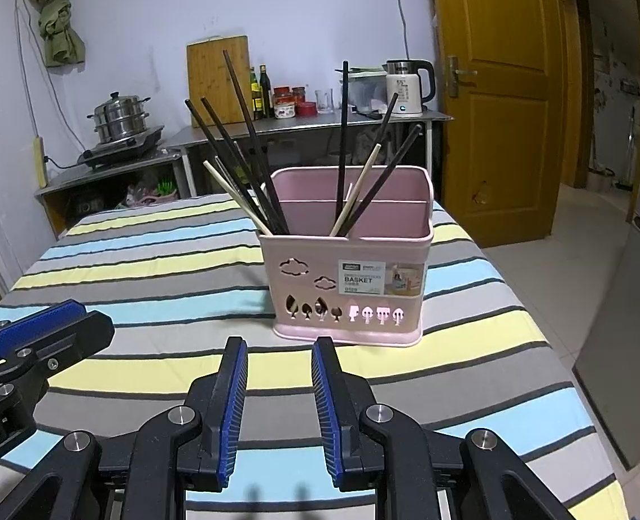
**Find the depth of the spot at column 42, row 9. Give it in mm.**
Estimated at 966 millimeters.

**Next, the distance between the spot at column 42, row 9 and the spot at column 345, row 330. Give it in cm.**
I'd say 203.4 centimeters.

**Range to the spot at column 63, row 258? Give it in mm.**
Somewhere near 510 millimeters.

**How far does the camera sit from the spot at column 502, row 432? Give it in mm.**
The depth is 218 millimeters.

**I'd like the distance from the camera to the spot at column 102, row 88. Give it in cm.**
Estimated at 140.4 centimeters.

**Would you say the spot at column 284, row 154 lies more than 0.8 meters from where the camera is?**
yes

